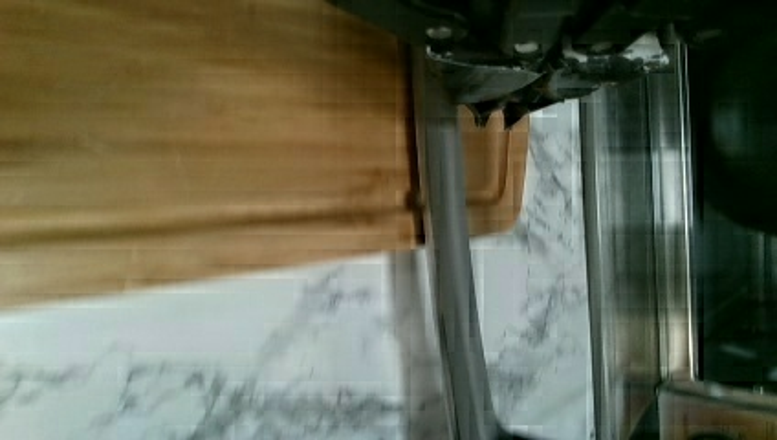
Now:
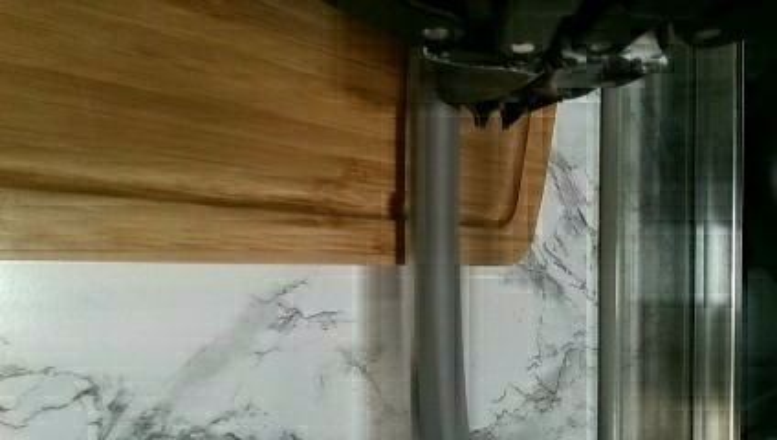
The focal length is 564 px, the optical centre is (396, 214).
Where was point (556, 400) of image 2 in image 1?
[544, 334]
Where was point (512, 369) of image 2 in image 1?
[508, 315]
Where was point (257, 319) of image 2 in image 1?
[311, 305]
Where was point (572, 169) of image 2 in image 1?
[545, 139]
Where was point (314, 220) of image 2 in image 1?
[351, 222]
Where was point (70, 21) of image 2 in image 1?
[157, 95]
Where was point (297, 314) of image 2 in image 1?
[340, 297]
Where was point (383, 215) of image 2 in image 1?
[404, 208]
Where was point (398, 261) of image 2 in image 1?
[419, 242]
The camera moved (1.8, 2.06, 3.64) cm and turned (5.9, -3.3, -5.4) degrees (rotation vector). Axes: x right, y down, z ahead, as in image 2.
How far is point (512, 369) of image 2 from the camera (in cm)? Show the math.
In image 1: (508, 315)
Lens distortion: small
Without the rotation = (508, 315) rotated by (-5.9, 3.3, 5.4) degrees = (532, 390)
Parallax in y = 390 - 369 = 21 px
Pixels from centre = 390 - 214 = 176 px
Depth = (focal length * move down - pixels from centre * move ahead) / parallax = (564 * 2.06 - 176 * 3.64) / 21 = (1161.84 - 640.64) / 21 = 521.2 / 21 = 24.8 cm
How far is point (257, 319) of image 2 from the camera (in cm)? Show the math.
In image 1: (311, 305)
Lens distortion: small
Without the rotation = (311, 305) rotated by (-5.9, 3.3, 5.4) degrees = (331, 358)
Parallax in x = 331 - 257 = 74 px
Pixels from centre = 331 - 396 = -65 px
Depth = (focal length * move right - pixels from centre * move ahead) / parallax = (564 * 1.8 - (-65) * 3.64) / 74 = (1015.2 - (-236.6)) / 74 = 1251.8 / 74 = 16.9 cm
